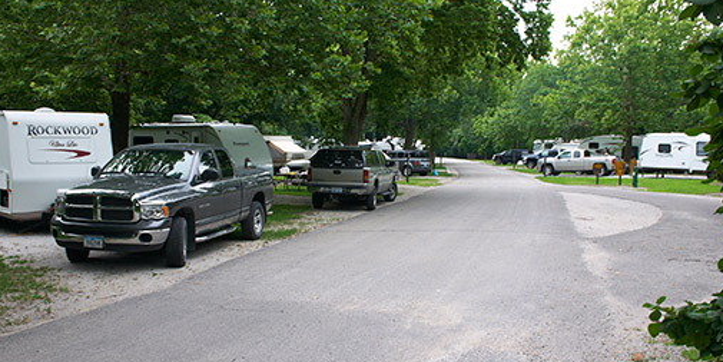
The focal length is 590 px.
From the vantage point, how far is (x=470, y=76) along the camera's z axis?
36.8 metres

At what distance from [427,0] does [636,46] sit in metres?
28.8

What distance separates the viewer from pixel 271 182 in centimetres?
1274

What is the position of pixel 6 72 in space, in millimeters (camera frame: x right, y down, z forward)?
(-9077, -2780, 14595)

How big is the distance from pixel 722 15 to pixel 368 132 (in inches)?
2402

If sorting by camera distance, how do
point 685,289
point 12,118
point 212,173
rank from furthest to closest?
point 12,118
point 212,173
point 685,289

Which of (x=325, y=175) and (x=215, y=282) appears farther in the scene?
(x=325, y=175)

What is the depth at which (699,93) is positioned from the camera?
2.29m

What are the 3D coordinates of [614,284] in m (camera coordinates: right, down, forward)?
(3.39, 1.38, 7.99)

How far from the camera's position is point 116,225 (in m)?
8.48

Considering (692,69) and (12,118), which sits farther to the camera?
(12,118)

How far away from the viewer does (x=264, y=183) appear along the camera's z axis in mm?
12381

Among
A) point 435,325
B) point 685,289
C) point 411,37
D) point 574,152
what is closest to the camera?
point 435,325

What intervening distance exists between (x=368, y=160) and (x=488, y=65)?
9.72 m

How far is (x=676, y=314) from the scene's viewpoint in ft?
8.62

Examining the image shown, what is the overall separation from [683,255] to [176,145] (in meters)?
9.10

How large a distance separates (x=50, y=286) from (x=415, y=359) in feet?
17.4

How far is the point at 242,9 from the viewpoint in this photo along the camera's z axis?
13.1 meters

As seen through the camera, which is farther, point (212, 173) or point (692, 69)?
point (212, 173)

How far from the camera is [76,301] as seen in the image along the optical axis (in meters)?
7.04

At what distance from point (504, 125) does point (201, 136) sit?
181 ft

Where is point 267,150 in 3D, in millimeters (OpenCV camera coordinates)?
(-3177, -1012, 19509)

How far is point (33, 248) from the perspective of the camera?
10.6 metres
